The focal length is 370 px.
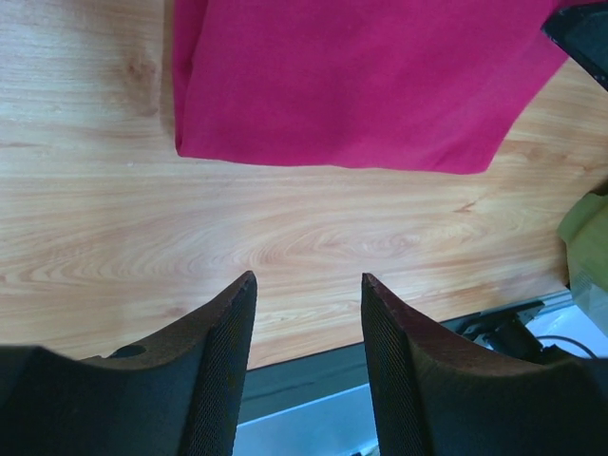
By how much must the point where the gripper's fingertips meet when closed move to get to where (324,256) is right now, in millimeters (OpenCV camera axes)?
(12, 0, 151)

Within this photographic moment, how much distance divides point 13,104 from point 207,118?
0.075m

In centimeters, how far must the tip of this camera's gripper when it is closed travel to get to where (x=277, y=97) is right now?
8.7

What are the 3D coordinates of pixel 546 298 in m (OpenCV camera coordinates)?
(0.417, 0.120, 0.648)

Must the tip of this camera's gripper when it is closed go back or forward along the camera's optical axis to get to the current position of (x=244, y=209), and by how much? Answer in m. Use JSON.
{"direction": "forward", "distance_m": 0.085}

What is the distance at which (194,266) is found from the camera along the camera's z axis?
249 millimetres

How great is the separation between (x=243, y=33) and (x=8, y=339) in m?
0.231

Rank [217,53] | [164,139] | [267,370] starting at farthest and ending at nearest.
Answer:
1. [267,370]
2. [164,139]
3. [217,53]

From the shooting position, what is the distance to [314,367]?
431mm

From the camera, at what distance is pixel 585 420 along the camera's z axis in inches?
1.30

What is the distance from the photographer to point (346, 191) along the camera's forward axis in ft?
0.853

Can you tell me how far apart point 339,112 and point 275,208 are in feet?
0.268

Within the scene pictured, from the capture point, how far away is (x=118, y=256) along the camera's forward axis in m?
0.218

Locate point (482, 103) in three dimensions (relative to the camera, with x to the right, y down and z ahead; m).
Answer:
(0.103, -0.077, 0.221)

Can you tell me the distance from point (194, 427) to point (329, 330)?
330 millimetres

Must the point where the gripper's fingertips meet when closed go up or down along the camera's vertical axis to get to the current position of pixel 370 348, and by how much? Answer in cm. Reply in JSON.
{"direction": "down", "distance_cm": 1.8}

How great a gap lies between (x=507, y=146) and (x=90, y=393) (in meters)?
0.331

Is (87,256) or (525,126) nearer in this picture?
(87,256)

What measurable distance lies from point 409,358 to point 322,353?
362mm

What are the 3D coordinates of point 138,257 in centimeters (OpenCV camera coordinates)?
(-10.5, 1.7, 22.5)

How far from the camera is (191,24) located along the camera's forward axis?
0.479 ft

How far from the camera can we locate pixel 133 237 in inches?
8.42

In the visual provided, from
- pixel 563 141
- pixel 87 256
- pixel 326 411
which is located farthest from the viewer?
pixel 326 411

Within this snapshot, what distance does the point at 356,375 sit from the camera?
19.75 inches

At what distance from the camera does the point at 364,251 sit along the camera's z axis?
0.319 meters

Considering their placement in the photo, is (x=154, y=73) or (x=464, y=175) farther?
(x=464, y=175)

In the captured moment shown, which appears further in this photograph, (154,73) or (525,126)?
(525,126)
